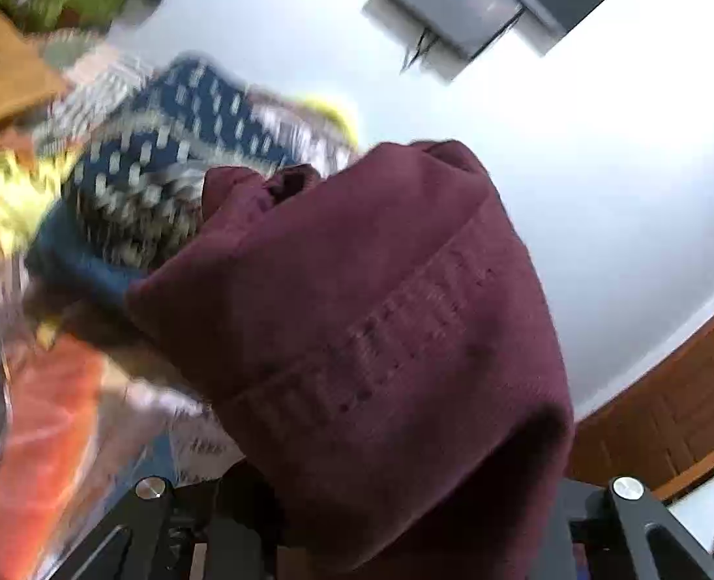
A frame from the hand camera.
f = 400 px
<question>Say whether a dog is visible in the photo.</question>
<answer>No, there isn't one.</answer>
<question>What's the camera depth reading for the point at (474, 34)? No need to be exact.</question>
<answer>Close to 1071 millimeters.</answer>
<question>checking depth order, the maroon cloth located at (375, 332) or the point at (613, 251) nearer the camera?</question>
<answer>Should be the maroon cloth located at (375, 332).</answer>
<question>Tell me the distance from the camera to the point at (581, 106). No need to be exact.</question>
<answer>I'd estimate 1214 millimeters.</answer>
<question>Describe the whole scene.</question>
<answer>A gripper holds up a bunched maroon cloth in the middle of the view. Behind it on the left is a jumble of colorful and patterned fabrics, with a pale wall to the right. A brown wooden surface shows at the right edge, and the view looks tilted.</answer>
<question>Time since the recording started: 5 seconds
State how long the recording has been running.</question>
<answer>5 seconds</answer>
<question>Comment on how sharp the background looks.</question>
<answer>The background looks soft and somewhat blurry.</answer>
